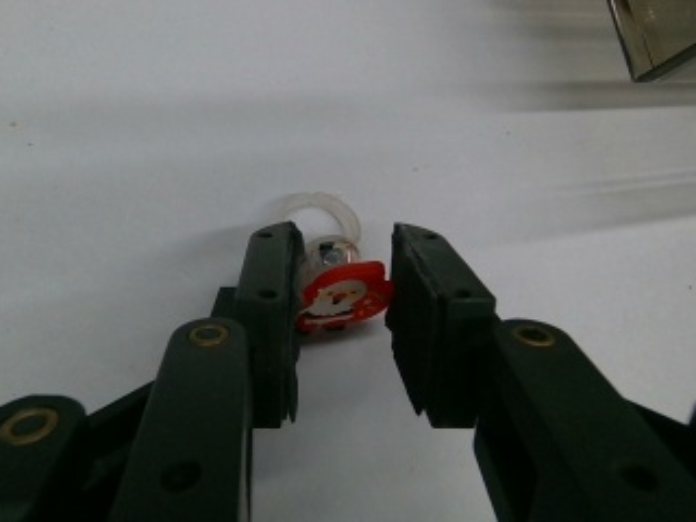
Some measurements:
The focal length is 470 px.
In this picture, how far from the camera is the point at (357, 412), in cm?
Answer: 11.1 cm.
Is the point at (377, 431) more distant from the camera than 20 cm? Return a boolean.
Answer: false
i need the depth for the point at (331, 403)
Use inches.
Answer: About 4.3 in from the camera.
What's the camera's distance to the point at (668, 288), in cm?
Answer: About 15.2 cm.
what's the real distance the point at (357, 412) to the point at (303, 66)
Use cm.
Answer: approx 9.3 cm
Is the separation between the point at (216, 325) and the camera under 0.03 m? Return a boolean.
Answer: false
